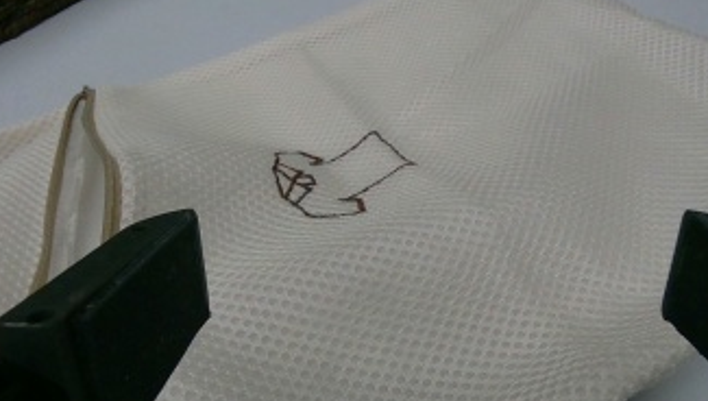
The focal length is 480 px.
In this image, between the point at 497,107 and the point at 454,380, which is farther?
the point at 497,107

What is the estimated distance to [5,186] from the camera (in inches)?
8.86

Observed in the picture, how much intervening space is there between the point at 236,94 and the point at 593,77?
7.68 inches

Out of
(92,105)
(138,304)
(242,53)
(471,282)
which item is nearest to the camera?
(138,304)

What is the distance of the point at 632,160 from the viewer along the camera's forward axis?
0.199m

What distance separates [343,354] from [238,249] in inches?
2.32

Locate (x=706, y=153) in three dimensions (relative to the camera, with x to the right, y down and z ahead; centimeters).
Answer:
(15.5, -2.1, 19.5)

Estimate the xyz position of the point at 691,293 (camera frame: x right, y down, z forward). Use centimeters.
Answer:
(6.2, 1.7, 8.2)

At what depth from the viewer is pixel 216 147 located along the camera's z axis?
20.0cm

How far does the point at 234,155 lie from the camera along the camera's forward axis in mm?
201

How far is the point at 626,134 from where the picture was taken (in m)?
0.209

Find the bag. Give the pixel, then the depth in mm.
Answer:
[452, 273], 165 mm

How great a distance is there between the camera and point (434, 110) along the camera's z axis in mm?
242

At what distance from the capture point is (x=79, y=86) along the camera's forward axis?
1.048 feet

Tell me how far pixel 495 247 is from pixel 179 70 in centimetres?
24.0

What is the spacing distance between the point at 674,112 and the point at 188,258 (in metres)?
0.228

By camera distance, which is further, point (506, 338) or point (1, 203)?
point (1, 203)

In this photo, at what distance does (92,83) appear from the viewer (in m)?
0.319
